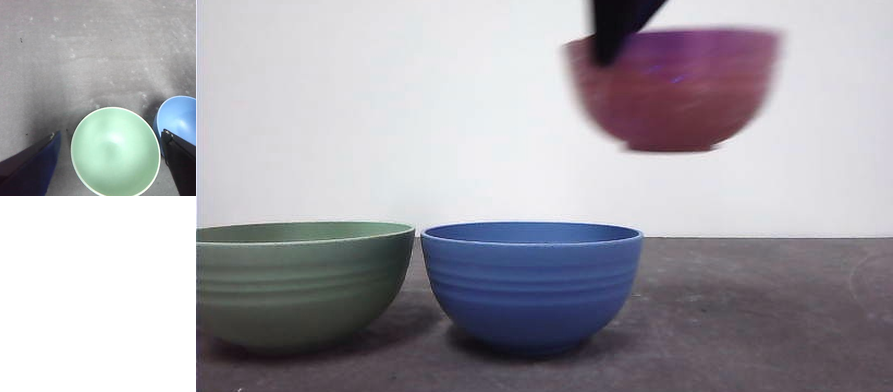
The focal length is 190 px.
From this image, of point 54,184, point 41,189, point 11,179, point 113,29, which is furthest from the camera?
point 113,29

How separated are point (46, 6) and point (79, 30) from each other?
13.2 centimetres

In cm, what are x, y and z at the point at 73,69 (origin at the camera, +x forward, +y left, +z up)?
(47.0, 5.9, 7.2)

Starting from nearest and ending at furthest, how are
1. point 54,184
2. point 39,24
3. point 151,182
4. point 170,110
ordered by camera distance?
point 151,182 < point 54,184 < point 170,110 < point 39,24

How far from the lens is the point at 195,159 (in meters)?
0.086

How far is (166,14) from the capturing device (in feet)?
2.178

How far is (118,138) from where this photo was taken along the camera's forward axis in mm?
380

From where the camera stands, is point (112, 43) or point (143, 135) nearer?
point (143, 135)

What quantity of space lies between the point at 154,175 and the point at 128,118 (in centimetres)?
10.9

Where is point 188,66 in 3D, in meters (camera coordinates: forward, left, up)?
(0.542, -0.271, 0.096)

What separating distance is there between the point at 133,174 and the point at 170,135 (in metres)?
0.240

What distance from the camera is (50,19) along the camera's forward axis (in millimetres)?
549

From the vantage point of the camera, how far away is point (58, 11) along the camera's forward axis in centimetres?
57.5

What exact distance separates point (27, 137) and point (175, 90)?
371 millimetres

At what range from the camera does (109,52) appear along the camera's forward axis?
0.519 meters

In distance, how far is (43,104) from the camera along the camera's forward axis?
0.406m

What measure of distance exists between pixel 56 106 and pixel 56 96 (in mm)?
26

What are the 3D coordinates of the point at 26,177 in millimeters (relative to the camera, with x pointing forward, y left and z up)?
(90, 33, -37)

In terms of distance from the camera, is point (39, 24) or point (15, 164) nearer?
point (15, 164)

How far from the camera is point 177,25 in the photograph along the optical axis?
0.641 m

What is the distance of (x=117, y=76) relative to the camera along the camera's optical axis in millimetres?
480

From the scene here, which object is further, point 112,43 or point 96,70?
point 112,43

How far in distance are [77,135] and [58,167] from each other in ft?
0.269
